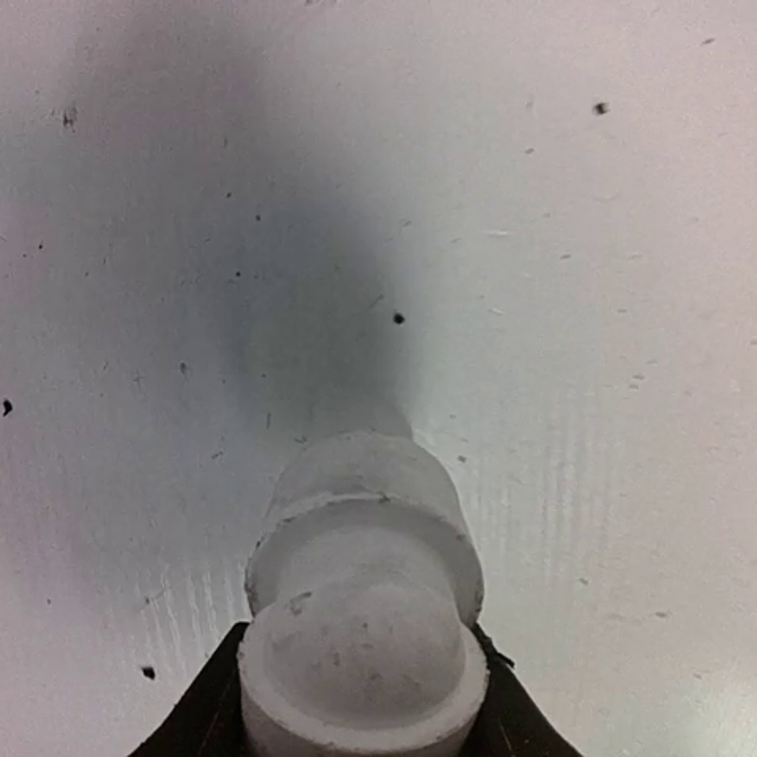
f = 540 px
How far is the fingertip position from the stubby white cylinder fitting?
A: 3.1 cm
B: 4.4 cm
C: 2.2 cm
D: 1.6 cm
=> B
